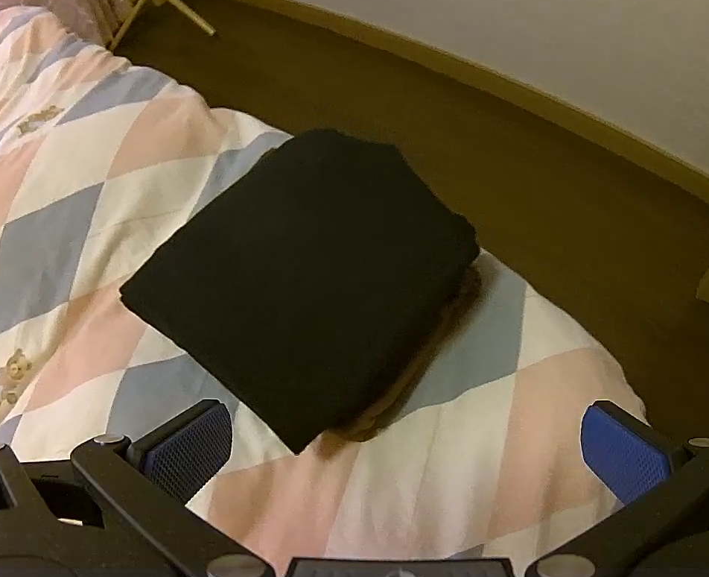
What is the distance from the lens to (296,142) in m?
0.513

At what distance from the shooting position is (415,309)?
0.420m

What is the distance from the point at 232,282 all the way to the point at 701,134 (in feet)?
3.652

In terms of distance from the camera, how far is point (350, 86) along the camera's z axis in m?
1.521

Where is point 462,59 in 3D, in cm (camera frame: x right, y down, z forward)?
(28.2, -61.4, 138.9)

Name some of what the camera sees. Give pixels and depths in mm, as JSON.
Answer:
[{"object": "folded black garment", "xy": [307, 275], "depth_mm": 443}, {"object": "bed", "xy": [58, 253], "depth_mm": 552}]

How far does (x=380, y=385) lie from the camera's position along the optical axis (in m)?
0.417

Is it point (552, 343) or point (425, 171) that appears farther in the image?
point (425, 171)

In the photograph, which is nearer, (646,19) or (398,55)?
(646,19)

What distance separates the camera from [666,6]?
0.872 metres

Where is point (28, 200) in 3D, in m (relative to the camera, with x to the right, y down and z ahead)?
(-0.382, -0.100, 0.566)

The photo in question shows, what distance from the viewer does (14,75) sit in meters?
0.791

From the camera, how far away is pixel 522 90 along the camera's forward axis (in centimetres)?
132.4

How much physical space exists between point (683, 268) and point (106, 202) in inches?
43.89

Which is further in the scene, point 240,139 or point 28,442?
point 240,139

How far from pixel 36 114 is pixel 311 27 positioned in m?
1.232

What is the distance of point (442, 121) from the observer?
140.2 cm

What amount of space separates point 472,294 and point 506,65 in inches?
41.19
